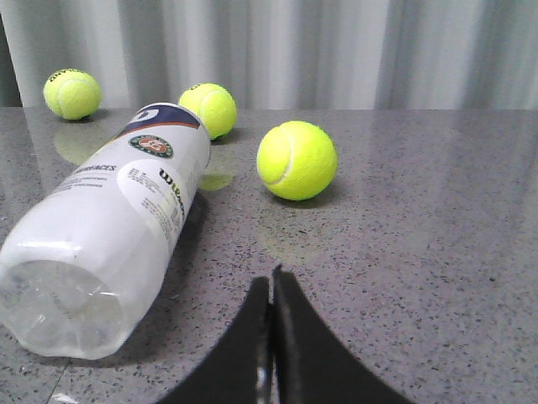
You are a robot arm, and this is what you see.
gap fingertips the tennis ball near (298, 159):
8 in
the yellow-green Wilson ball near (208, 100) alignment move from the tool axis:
Left 3 in, then up 0 in
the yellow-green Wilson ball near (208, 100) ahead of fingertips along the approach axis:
14 in
